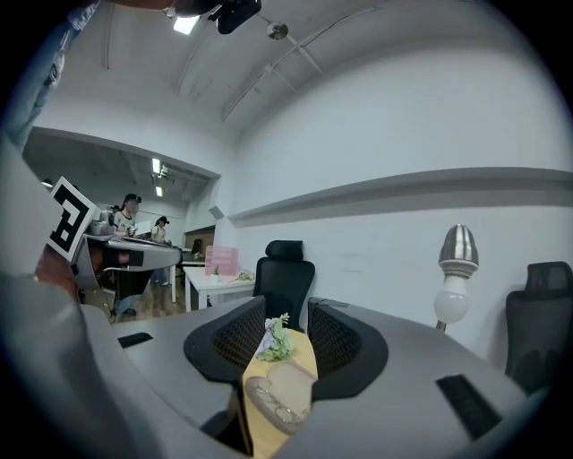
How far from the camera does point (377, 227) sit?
71.4cm

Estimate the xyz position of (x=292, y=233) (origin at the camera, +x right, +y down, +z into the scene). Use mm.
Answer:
(33, 22, 1149)

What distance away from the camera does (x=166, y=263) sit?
151 mm

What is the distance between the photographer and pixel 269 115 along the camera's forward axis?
5.099ft

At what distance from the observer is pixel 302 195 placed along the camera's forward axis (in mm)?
962

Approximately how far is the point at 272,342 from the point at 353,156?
38.60 inches

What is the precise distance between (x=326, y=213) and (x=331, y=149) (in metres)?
0.46

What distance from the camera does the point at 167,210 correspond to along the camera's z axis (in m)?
4.37

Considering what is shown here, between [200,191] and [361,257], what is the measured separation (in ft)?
15.10

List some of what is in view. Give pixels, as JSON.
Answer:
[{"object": "glasses", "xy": [276, 405]}, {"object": "case", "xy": [285, 381]}]

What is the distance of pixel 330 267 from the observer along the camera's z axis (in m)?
0.87

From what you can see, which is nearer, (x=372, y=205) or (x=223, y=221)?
(x=372, y=205)

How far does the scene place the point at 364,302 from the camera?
68.6cm

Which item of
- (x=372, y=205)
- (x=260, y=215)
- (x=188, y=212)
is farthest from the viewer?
(x=188, y=212)

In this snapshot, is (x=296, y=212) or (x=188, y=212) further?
(x=188, y=212)

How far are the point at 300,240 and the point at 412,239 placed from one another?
739mm

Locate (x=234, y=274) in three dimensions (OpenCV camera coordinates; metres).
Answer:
(-0.540, 0.436, 1.258)

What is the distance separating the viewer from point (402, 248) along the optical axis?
23.74 inches
